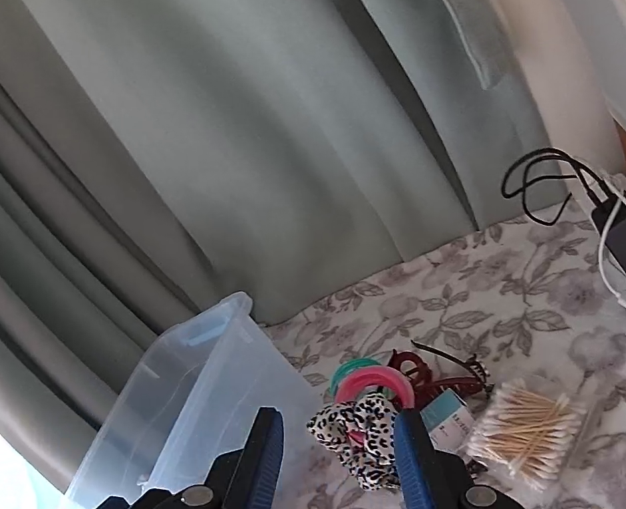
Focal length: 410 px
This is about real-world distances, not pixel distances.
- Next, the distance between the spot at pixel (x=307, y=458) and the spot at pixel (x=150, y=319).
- 398 mm.
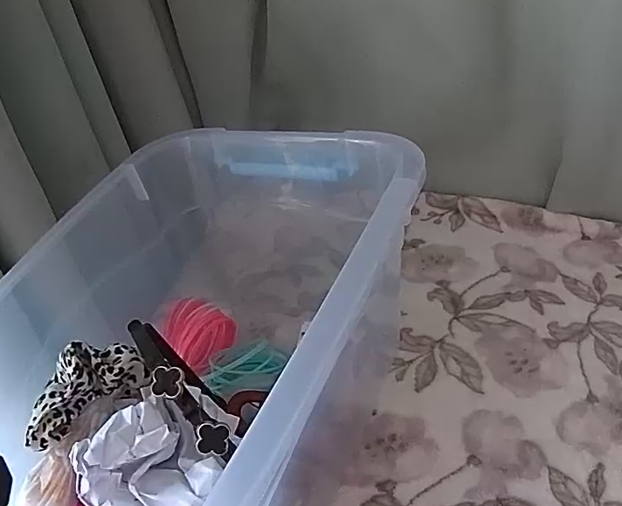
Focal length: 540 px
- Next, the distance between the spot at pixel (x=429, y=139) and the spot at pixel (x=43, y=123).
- 345 mm.
